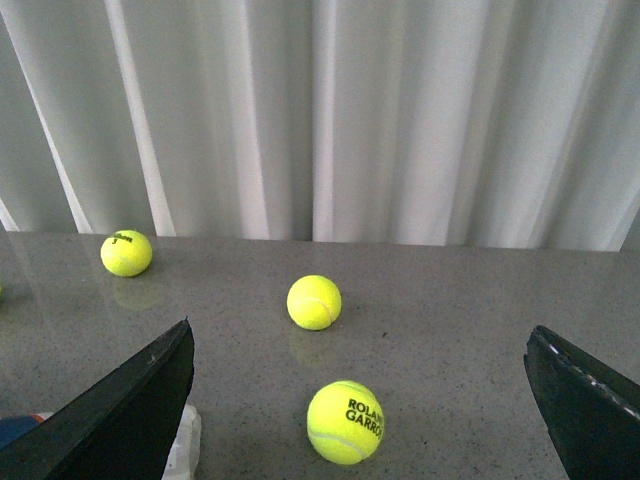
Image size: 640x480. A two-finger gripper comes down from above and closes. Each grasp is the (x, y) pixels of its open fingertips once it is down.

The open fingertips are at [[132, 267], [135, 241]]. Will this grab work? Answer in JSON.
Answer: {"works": true}

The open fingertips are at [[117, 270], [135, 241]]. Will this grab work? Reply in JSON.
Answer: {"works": true}

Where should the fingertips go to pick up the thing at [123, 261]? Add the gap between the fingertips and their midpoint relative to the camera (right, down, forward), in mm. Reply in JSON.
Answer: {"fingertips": [[100, 263], [153, 244]], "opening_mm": 80, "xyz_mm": [-290, 14, 598]}

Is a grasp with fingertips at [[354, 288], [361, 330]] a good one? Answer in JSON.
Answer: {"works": false, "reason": "misses"}

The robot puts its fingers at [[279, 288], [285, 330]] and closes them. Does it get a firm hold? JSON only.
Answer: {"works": false, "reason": "slips"}

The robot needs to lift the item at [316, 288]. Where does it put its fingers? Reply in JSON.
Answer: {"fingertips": [[286, 293], [345, 315]]}

